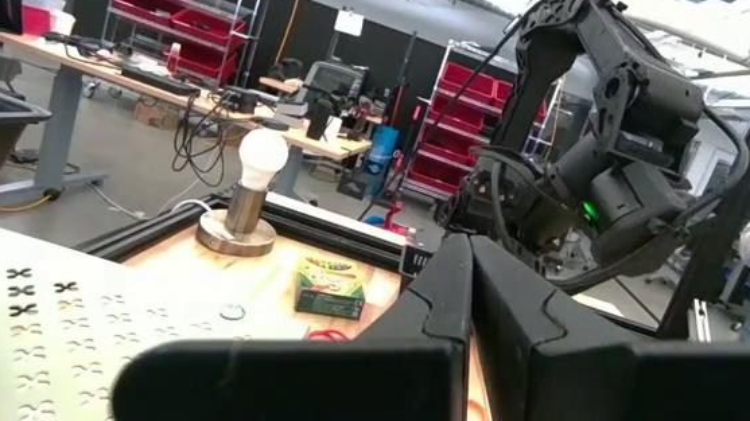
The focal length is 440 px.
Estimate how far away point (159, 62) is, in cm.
235.3
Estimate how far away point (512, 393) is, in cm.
7.0
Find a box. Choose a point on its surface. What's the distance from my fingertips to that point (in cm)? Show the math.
Where the fingertips would meet: at (470, 259), depth ≈ 11.0 cm
Box: at (329, 279), depth ≈ 50.2 cm
Forward = object depth − fingertip depth = 50.2 − 11.0 = 39.2 cm
Right of the fingertips ≈ -12.7 cm
Down from the fingertips ≈ 9.2 cm
Distance = √(forward² + right² + down²) = √(39.2² + (-12.7)² + 9.2²) = 42.2 cm
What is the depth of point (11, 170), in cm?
230.5
